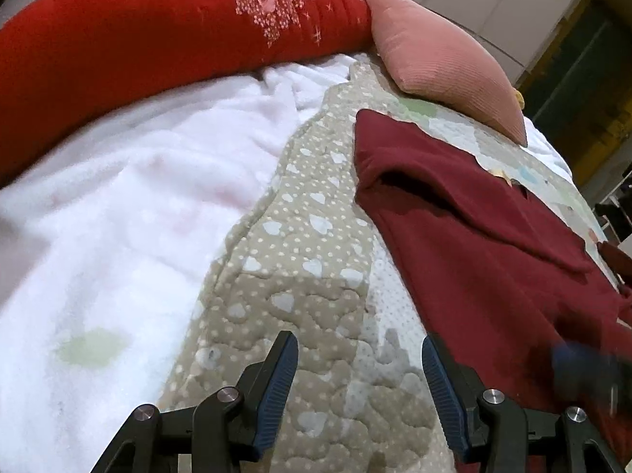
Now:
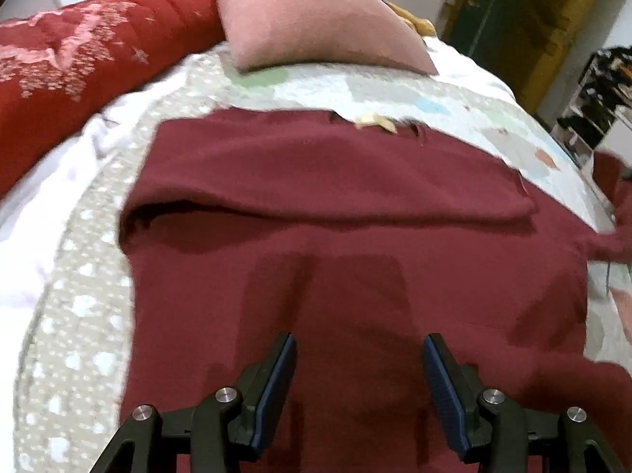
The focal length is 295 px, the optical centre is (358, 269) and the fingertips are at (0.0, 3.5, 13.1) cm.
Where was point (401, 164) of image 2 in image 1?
[523, 212]
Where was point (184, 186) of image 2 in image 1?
[427, 174]
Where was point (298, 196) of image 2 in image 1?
[482, 213]
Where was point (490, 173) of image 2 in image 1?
[566, 237]
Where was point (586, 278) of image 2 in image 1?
[613, 326]
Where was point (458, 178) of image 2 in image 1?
[550, 234]
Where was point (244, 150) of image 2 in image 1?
[444, 164]
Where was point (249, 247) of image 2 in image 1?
[458, 234]
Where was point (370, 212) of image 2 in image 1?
[515, 238]
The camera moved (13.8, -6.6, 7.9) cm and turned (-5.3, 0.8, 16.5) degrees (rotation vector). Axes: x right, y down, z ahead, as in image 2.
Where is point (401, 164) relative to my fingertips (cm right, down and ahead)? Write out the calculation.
Same point in image 1: (523, 212)
Lens distortion: too large to triangulate
Estimated depth ≈ 24.3 cm
Right of the camera ≈ 3.7 cm
Down from the camera ≈ -9.1 cm
From the fingertips = (right, down, depth) - fingertips = (3.7, -9.1, 24.3) - (0.0, 3.5, 13.1) = (3.7, -12.6, 11.2) cm
If I closed now, would that point be between the fingertips? no
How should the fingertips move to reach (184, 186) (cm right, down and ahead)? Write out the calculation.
Same point in image 1: (427, 174)
Lens distortion: too large to triangulate
Estimated depth ≈ 15.9 cm
Right of the camera ≈ -11.0 cm
Down from the camera ≈ -5.3 cm
From the fingertips = (right, down, depth) - fingertips = (-11.0, -5.3, 15.9) - (0.0, 3.5, 13.1) = (-11.0, -8.8, 2.8) cm
If I closed now, would that point be between the fingertips? no
